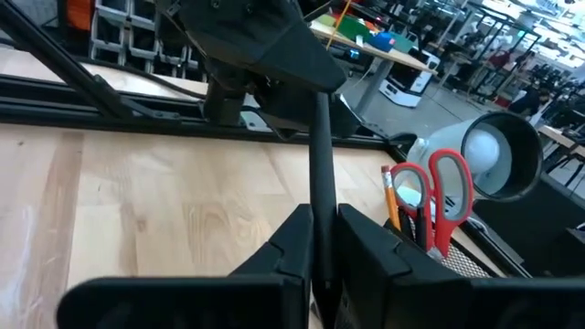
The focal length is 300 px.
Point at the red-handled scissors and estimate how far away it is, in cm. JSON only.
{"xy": [448, 220], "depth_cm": 27.2}
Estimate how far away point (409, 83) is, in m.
3.95
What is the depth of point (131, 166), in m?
0.33
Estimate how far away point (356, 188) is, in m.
0.47
